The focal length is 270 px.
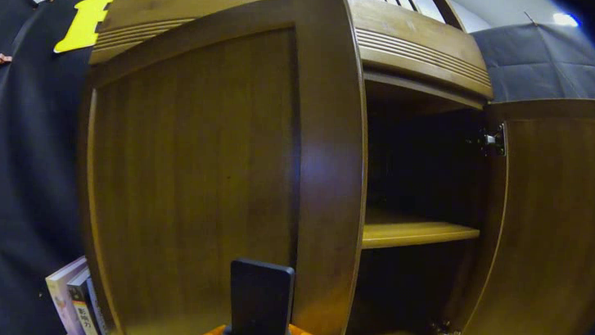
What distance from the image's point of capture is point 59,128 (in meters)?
0.530

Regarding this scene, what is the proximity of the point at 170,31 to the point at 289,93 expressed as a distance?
0.131m

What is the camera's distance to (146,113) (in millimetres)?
185

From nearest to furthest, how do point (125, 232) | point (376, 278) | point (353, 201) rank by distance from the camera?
point (353, 201), point (125, 232), point (376, 278)

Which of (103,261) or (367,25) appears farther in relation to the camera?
(367,25)

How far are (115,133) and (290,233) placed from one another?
0.618 feet

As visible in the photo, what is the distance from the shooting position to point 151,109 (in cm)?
18.3

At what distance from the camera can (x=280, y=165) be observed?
0.492 ft

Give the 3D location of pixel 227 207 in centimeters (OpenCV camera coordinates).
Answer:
(-4.4, 2.9, 15.9)

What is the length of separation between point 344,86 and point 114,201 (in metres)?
0.221

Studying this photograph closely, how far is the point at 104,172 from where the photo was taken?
0.203 meters

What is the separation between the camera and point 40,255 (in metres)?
0.487

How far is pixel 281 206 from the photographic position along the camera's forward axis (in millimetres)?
149

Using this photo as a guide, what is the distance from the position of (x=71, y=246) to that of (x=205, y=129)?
77.3 cm

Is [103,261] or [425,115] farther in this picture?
[425,115]

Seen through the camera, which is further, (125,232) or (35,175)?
(35,175)

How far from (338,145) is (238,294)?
0.326 feet

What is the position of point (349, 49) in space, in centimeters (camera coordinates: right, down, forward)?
(3.2, -7.7, 13.5)

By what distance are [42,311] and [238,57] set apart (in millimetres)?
1105

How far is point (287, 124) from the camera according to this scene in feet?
0.490

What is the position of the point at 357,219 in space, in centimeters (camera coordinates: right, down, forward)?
(3.3, 3.1, 13.6)

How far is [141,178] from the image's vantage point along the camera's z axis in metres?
0.186

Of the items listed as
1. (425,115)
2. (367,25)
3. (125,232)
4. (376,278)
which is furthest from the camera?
(376,278)
